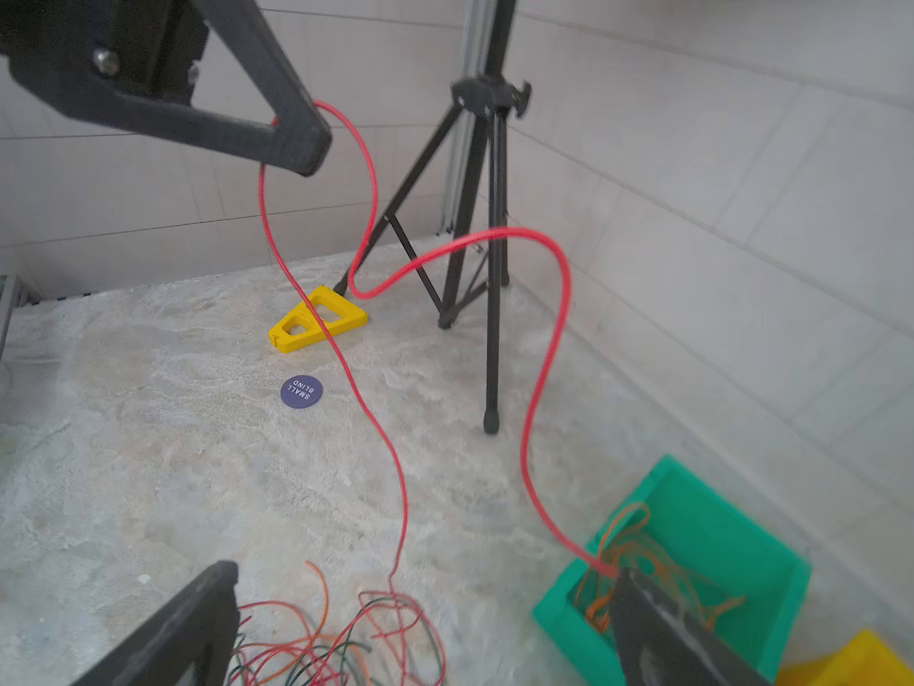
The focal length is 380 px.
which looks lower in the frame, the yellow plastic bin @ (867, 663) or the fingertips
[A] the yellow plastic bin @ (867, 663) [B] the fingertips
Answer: [A]
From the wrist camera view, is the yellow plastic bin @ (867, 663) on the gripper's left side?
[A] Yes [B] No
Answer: [B]
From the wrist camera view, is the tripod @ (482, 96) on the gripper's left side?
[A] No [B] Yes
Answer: [A]
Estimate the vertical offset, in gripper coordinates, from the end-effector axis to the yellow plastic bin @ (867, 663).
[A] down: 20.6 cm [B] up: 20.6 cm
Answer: [A]
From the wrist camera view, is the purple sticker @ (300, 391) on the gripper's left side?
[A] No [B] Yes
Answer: [B]
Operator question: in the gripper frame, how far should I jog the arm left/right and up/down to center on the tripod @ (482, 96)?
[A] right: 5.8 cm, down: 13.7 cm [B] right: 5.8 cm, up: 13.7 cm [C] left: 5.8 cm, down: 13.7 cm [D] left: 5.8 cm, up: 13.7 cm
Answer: [B]
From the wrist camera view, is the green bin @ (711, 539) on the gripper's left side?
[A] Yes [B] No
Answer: [B]
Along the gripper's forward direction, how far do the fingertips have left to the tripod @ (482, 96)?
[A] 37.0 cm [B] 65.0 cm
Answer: [A]
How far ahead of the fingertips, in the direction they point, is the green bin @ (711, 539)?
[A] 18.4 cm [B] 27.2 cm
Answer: [A]
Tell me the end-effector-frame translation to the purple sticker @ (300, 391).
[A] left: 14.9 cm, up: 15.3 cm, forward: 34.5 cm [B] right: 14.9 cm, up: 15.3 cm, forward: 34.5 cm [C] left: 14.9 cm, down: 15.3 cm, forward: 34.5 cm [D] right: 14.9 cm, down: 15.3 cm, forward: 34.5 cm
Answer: [C]
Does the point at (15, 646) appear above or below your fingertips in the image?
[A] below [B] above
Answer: [A]
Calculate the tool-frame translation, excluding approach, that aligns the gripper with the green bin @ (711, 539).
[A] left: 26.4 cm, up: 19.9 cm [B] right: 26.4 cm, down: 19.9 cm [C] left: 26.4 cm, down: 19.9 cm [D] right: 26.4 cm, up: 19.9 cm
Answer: [B]
